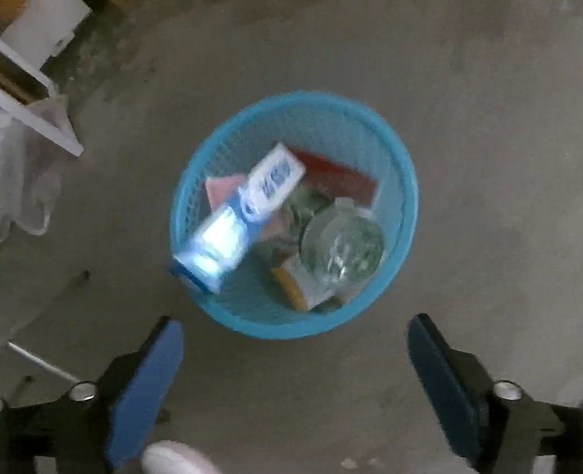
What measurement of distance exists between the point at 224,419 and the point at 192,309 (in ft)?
0.639

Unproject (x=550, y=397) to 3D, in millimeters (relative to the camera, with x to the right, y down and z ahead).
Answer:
(369, 231, 351)

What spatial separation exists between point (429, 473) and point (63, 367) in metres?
0.780

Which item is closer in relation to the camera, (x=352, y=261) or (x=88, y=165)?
(x=352, y=261)

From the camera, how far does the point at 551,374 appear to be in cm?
36.1

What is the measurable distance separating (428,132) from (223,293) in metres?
0.410

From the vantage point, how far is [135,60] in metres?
0.860

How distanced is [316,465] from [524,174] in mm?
548

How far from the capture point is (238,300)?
337 millimetres

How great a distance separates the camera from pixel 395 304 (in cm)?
46.7

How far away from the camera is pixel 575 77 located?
0.441 metres

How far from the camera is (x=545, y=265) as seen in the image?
40.4 centimetres

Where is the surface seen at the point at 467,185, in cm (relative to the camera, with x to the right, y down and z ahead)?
(26.7, -7.8, 47.4)

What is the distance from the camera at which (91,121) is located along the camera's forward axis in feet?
2.777

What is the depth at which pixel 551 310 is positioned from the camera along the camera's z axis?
0.385 meters

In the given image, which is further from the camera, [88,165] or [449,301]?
[88,165]

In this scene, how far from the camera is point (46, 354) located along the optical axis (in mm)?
674

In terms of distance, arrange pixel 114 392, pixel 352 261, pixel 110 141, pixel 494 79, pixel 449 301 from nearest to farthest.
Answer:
pixel 114 392, pixel 352 261, pixel 449 301, pixel 494 79, pixel 110 141

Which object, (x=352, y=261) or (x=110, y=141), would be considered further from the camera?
(x=110, y=141)

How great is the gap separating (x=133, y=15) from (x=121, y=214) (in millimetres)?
842

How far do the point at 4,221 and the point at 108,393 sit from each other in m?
1.230

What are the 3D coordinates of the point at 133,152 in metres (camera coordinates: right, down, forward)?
(-0.369, -0.196, 0.732)

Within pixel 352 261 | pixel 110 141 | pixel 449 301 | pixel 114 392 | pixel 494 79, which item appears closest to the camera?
pixel 114 392
